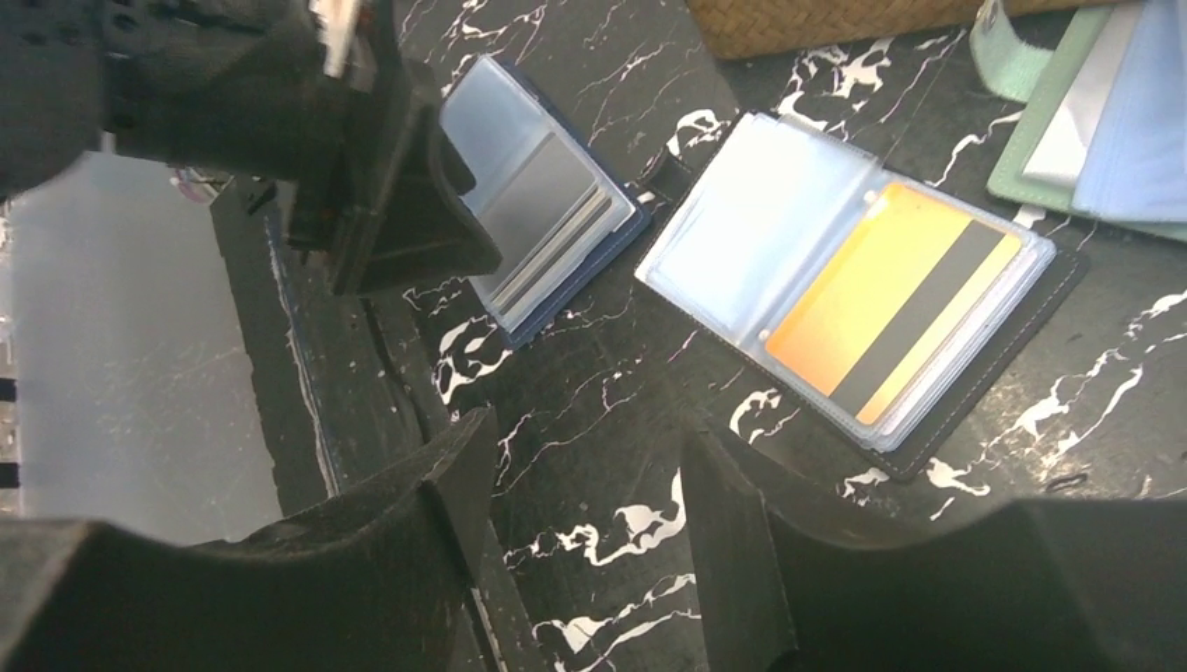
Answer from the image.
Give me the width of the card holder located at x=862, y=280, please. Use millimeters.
About 97 millimeters across.
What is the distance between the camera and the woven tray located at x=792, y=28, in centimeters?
26.7 centimeters, roughly.
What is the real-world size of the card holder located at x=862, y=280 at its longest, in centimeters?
I'd guess 14.1 centimeters.
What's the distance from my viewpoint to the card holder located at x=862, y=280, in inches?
Roughly 9.6 inches from the viewpoint.
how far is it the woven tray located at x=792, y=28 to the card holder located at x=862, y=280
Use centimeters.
approx 11.9 centimeters
